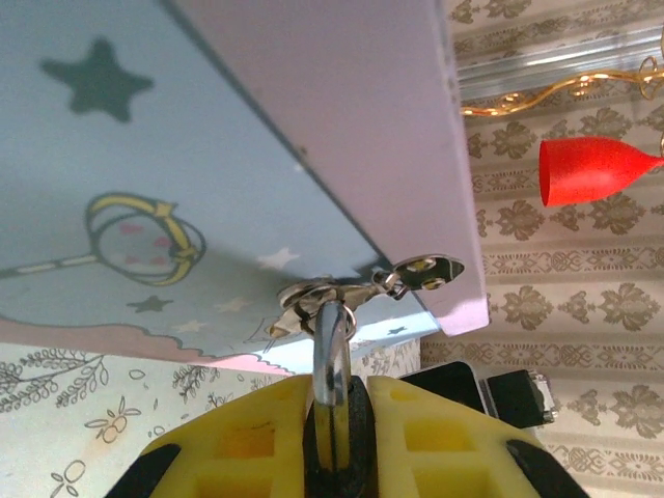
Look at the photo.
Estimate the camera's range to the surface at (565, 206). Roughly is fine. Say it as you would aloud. Sixty-three centimetres
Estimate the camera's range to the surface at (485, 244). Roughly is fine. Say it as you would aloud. Sixty-six centimetres
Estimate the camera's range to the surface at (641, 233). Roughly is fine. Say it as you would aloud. Fifty-eight centimetres
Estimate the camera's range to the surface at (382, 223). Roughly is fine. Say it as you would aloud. Six centimetres
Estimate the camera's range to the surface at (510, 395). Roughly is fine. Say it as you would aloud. Seventeen centimetres
